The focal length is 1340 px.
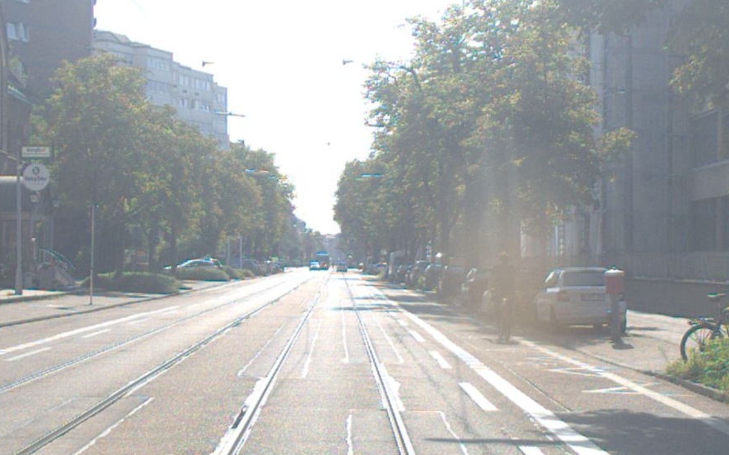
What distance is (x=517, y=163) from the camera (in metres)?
38.2

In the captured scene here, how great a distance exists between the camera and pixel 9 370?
18.4 meters

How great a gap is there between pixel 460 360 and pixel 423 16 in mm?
36313

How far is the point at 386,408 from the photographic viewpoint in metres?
13.9

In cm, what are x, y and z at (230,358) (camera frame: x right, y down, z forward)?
(-206, 191, 2057)

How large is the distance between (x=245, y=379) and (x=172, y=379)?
2.99ft

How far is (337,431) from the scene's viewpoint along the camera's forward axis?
1197cm

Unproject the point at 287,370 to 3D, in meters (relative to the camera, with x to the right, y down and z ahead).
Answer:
(-1.07, 1.89, 18.45)

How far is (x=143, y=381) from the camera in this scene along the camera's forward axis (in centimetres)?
1691

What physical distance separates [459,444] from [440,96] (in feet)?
145

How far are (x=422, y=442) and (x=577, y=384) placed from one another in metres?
6.05

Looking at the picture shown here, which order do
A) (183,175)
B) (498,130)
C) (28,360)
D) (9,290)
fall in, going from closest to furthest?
(28,360) → (498,130) → (9,290) → (183,175)

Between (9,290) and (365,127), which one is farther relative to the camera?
(365,127)

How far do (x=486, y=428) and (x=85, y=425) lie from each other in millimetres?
3738

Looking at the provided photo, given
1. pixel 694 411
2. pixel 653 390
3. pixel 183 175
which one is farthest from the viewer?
pixel 183 175

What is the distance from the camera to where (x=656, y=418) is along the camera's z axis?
527 inches

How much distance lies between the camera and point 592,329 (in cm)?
3173

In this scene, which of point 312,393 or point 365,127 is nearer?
point 312,393

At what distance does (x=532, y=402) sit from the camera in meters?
14.7

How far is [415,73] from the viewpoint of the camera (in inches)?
2210

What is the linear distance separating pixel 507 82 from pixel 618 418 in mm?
24757

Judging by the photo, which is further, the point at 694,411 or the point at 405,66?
the point at 405,66

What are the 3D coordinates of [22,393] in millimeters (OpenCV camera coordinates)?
(-3910, 1806, 15292)
